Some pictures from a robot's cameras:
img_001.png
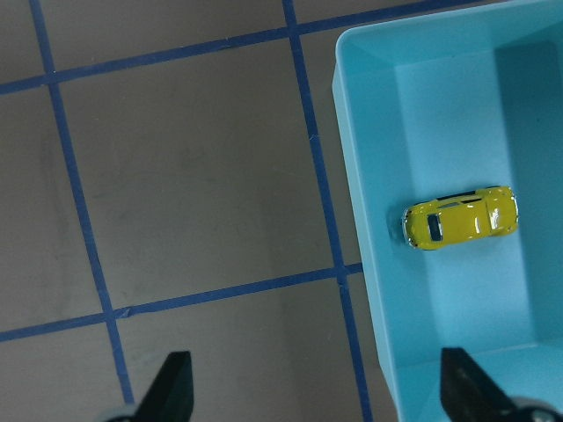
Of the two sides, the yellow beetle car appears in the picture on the right.
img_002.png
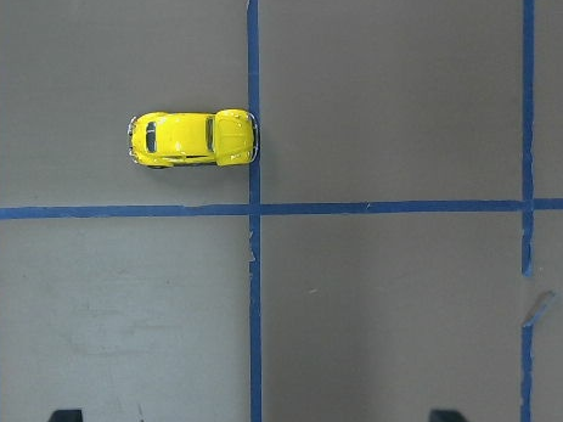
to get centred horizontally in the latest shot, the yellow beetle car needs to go right.
